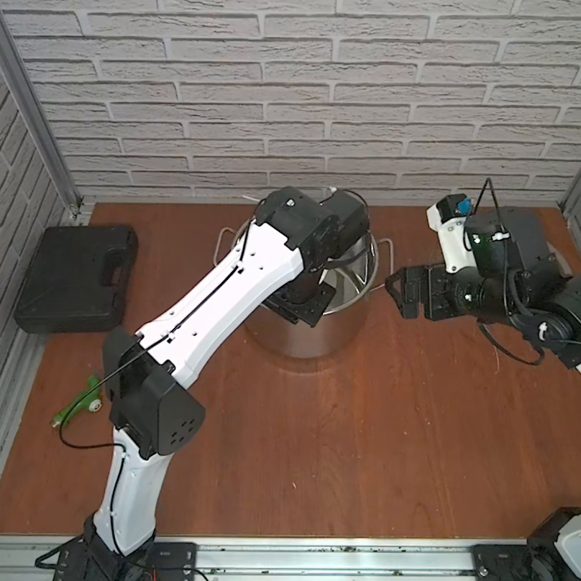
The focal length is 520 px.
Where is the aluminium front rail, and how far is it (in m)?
(234, 574), 0.770 m
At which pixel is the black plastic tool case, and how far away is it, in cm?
(77, 282), 101.2 cm
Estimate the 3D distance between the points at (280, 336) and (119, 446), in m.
0.450
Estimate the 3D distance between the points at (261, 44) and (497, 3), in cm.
42.5
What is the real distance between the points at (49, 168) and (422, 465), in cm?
97.1
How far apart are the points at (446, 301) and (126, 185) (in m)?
0.875
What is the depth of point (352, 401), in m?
0.925
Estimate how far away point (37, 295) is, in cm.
98.6
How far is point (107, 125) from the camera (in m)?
1.110
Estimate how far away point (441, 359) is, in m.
0.980
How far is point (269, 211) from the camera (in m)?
0.565
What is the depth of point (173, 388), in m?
0.472
